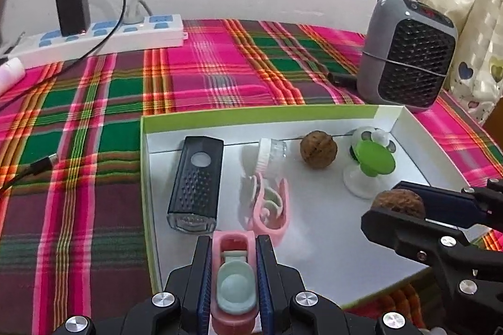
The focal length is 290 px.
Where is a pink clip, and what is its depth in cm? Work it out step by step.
Location: (265, 223)
Edge pixels: (252, 208), (288, 212)
Span in pixels = √((288 - 252)² + (212 - 208)²) = 36 px
Physical span ≈ 2.2 cm
Distance from the camera = focal length × physical span / span in pixels = 290 × 2.2 / 36 = 17.7 cm
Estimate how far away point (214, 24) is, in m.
0.425
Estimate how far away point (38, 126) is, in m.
0.221
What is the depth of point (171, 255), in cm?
15.6
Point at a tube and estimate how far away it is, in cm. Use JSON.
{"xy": [10, 73], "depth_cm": 24.9}
